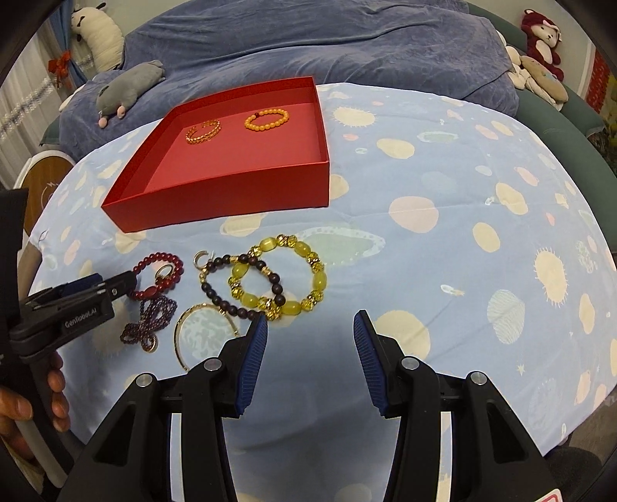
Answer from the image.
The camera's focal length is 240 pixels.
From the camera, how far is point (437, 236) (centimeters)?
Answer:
18.6 cm.
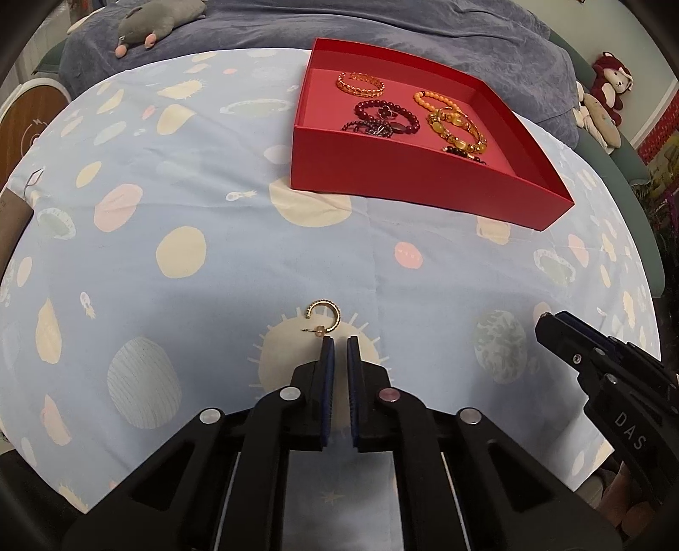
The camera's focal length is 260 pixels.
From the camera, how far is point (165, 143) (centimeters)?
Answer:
16.7 cm.
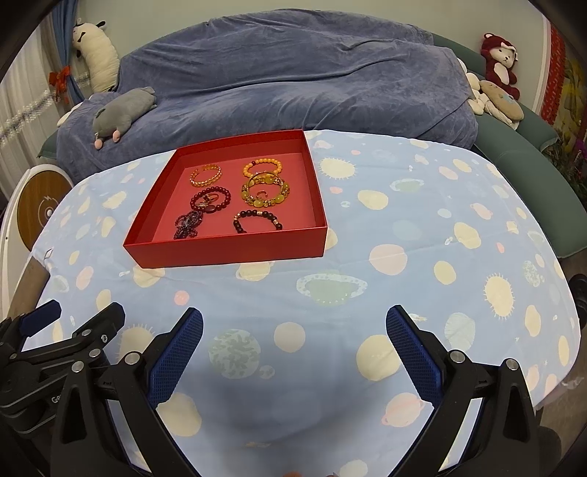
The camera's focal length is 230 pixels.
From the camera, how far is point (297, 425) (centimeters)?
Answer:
15.2 cm.
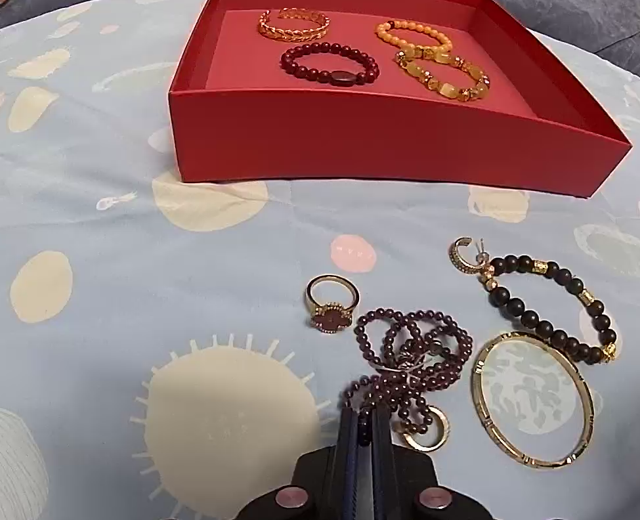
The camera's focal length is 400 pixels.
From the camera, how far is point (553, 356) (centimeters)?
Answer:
15.0 cm.
